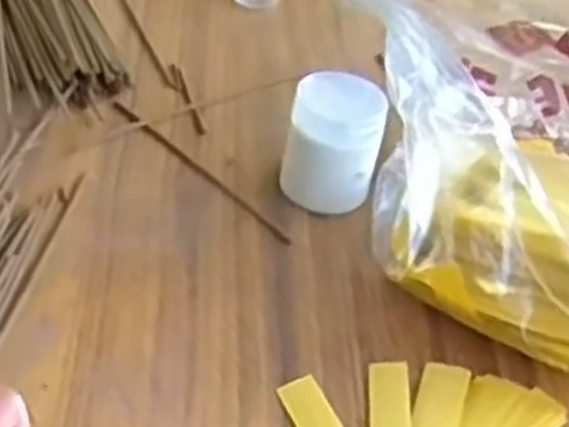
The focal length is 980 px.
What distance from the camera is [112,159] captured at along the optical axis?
598mm

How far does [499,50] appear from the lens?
62.0cm

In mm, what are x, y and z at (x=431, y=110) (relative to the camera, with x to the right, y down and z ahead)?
(83, -58, 553)

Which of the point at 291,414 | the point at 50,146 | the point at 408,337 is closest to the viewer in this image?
the point at 291,414

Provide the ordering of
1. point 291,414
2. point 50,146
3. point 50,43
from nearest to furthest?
point 291,414 → point 50,146 → point 50,43

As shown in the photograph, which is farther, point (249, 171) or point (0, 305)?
point (249, 171)

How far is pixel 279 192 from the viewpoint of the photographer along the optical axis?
596 millimetres

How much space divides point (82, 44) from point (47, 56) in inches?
0.95

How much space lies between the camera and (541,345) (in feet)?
1.629

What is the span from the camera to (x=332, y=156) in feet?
1.849

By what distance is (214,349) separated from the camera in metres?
0.501

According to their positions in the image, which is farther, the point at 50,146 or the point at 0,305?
the point at 50,146

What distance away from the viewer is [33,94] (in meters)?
0.630

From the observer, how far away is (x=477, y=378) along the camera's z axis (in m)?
0.500

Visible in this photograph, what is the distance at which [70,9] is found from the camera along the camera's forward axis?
2.228 feet

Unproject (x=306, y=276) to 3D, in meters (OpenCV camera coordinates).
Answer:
(0.012, 0.036, 0.551)

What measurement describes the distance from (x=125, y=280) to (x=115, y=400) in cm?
8.0

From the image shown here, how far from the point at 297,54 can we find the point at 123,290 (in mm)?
274

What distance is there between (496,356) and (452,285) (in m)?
0.048

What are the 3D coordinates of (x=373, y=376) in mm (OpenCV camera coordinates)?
(45, 83, 496)

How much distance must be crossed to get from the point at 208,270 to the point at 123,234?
2.09 inches

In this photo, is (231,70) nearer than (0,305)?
No

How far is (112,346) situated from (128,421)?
4.6 centimetres
